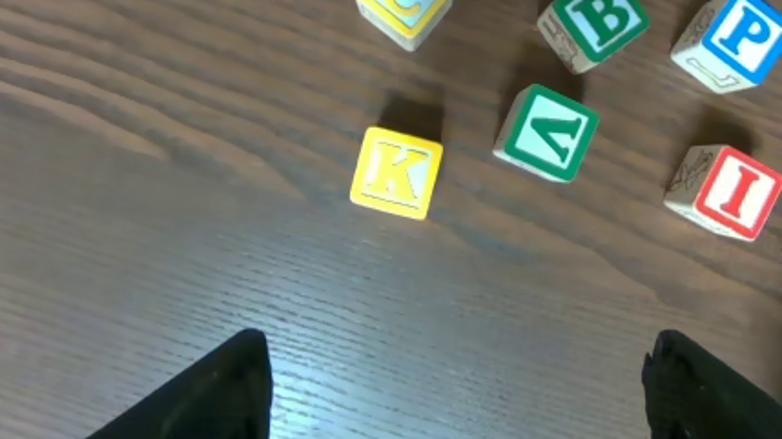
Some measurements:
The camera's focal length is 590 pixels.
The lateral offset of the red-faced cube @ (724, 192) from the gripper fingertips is 108 mm right.
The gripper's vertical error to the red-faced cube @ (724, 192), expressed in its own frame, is 44 mm down.
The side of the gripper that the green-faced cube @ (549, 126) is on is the right.
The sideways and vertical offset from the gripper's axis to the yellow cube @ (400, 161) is 20 mm left and 29 mm down.
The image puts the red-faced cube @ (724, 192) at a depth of 235 mm.
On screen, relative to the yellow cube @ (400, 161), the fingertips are lower.
